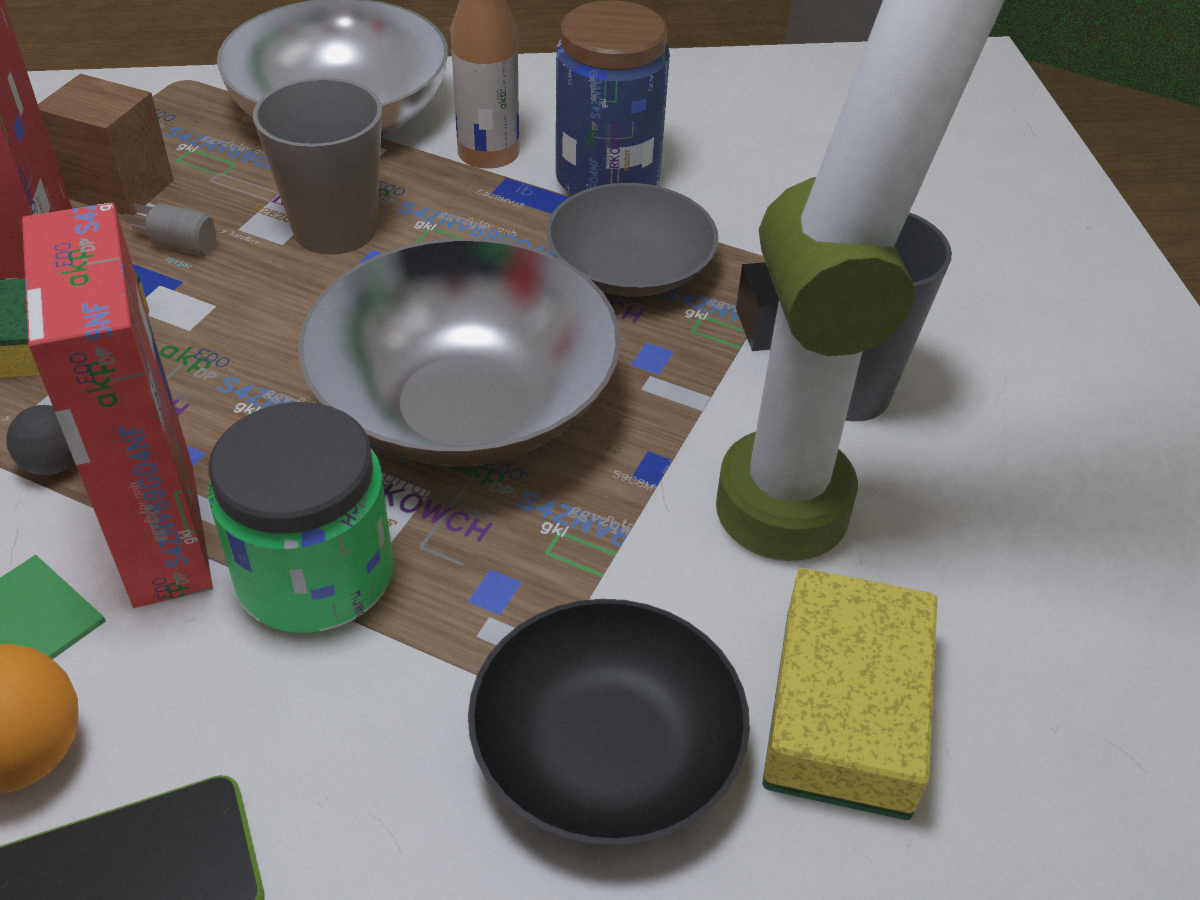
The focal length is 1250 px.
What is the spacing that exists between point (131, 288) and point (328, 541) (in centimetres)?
14.9

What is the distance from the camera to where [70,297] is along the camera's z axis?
544 millimetres

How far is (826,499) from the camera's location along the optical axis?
2.231 ft

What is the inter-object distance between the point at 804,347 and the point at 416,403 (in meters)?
0.276

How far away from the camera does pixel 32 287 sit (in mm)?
548

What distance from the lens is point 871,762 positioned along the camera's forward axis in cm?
56.7

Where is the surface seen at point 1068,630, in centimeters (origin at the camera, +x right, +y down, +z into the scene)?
(25.0, 9.6, 66.8)

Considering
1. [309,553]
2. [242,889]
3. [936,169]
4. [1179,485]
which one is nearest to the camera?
[242,889]

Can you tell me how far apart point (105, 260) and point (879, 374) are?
42.7cm

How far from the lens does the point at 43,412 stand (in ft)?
2.292

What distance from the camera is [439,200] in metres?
0.915

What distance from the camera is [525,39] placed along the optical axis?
294.5 centimetres

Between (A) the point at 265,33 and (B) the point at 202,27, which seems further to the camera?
(B) the point at 202,27

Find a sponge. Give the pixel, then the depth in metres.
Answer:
[854, 695], 0.591 metres

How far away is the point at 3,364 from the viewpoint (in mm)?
762

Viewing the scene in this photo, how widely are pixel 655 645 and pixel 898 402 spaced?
25.5cm

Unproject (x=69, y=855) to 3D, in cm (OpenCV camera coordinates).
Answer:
(-23.5, 18.0, 55.5)

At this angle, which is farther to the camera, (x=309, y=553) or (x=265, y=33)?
(x=265, y=33)
